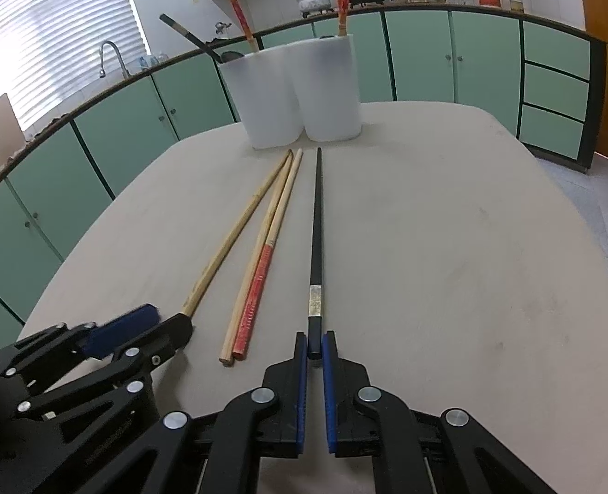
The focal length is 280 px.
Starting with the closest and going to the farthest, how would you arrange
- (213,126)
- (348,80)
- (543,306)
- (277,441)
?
1. (277,441)
2. (543,306)
3. (348,80)
4. (213,126)

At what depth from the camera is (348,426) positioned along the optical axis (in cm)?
6.4

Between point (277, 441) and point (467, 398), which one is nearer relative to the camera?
point (277, 441)

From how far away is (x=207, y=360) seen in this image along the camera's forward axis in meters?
0.138

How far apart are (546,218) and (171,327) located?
26.3cm

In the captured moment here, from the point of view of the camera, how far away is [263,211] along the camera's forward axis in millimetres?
231

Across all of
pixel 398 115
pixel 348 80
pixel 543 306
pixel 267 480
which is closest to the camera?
pixel 267 480

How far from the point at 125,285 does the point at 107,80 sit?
197.0 cm

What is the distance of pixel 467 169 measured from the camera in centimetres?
21.6

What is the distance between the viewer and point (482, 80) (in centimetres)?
103.9

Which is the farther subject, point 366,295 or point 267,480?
point 366,295

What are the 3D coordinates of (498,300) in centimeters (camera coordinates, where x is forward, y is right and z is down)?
(12.2, 10.3, 2.7)

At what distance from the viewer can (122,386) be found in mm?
82

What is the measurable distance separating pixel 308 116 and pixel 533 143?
4.875 ft

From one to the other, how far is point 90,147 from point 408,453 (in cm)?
159.3

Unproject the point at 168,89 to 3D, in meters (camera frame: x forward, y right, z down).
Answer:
(1.269, -0.754, -0.888)

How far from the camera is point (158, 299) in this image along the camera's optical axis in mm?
185

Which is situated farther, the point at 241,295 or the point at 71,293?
the point at 71,293

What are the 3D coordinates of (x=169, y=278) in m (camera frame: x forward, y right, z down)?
(0.198, -0.103, 0.023)

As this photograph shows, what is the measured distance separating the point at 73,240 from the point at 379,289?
1571 mm

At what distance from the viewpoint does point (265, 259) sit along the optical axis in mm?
182

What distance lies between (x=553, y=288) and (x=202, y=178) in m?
0.356

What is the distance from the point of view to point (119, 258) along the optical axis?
0.245m
